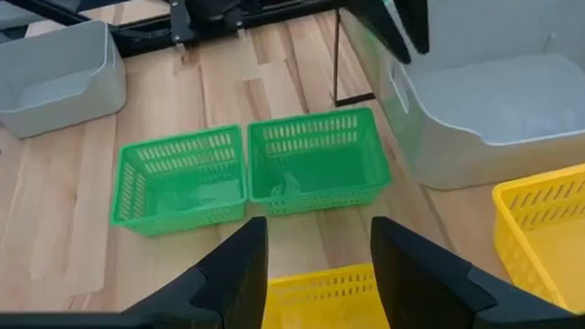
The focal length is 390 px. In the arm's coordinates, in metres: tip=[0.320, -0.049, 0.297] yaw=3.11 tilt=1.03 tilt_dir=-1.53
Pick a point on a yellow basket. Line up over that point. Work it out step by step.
Yellow basket: pixel (583, 223)
Spot straight below the gripper: below the picture
Gap right in the picture ≈ 0.181 m
Gap up in the picture ≈ 0.082 m
Picture right, in the arm's axes = (cos(yaw), sin(yaw)) = (cos(3.11), sin(3.11)) = (-1.000, 0.032)
Picture up, in the arm's axes = (-sin(yaw), cos(yaw)) = (-0.032, -1.000)
Move = gap right * picture right + gap up * picture up = 0.181 * (-1.000, 0.032) + 0.082 * (-0.032, -1.000) = (-0.184, -0.076) m
New position = tip + move = (0.320, -0.049) + (-0.184, -0.076) = (0.136, -0.125) m
Length of the move = sqrt((-0.184)^2 + (-0.076)^2) = 0.199 m
Lined up before the move (within 0.02 m)? 0.199 >= 0.02, so no
